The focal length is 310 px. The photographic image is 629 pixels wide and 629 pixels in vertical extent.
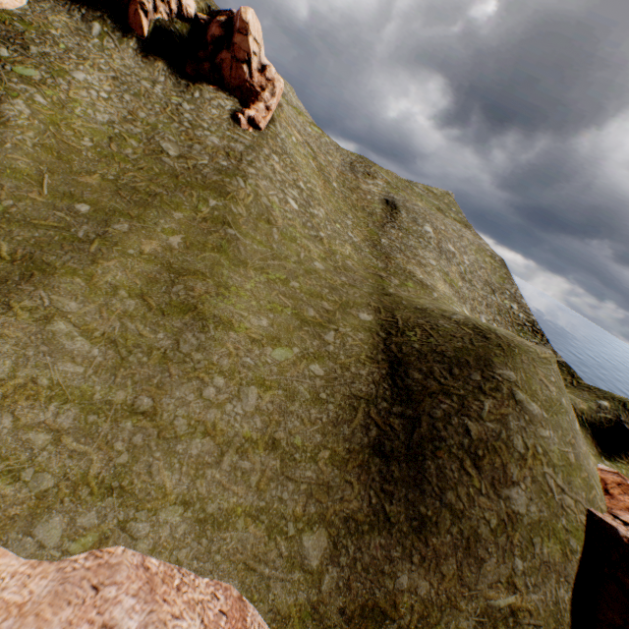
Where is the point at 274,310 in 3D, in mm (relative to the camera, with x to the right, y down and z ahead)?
(-2788, -310, 22031)

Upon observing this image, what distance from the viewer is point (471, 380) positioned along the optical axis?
19.8 metres

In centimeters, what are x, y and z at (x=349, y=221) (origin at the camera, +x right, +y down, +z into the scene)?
(440, -1171, 3966)

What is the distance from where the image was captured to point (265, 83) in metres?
37.2

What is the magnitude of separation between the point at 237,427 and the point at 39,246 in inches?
584

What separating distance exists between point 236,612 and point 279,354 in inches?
465

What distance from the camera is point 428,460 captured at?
1678 cm

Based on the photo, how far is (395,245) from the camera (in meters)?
39.3

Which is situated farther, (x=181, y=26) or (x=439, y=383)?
(x=181, y=26)

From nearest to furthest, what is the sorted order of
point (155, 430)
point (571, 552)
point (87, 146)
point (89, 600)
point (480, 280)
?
point (89, 600), point (155, 430), point (571, 552), point (87, 146), point (480, 280)

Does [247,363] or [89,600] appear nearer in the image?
[89,600]

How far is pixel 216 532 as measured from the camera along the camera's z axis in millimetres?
13352

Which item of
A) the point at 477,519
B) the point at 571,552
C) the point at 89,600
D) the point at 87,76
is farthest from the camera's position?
the point at 87,76

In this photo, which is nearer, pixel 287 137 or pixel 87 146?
pixel 87 146

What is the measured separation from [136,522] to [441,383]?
17.1 meters

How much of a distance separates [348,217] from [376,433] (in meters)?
29.6

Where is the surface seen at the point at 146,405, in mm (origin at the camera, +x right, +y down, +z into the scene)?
(-7917, 4295, 14859)

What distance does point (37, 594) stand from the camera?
386 inches

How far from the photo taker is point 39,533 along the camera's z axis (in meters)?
11.0

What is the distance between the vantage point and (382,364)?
21.2 metres

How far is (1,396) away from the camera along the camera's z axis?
41.2 ft

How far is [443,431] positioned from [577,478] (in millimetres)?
9092

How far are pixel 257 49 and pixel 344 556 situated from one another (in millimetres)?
47078
